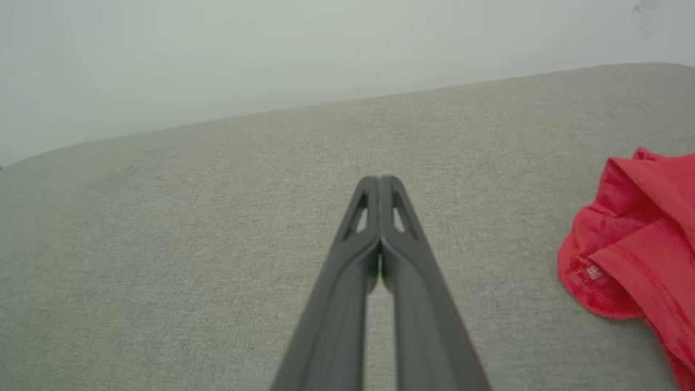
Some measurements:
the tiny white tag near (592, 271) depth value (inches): 7.7
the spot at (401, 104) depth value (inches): 17.2
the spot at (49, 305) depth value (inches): 11.9
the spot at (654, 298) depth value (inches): 6.3
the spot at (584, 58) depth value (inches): 21.3
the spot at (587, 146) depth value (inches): 11.4
